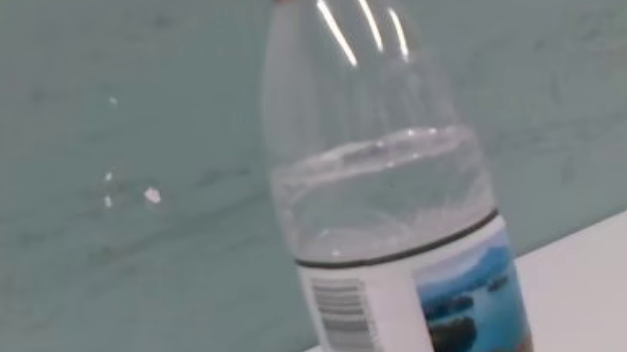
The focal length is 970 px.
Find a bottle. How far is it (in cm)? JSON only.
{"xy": [381, 186], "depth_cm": 27.5}
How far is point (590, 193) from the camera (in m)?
0.691
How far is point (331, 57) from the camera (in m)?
0.279
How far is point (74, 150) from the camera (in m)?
0.544
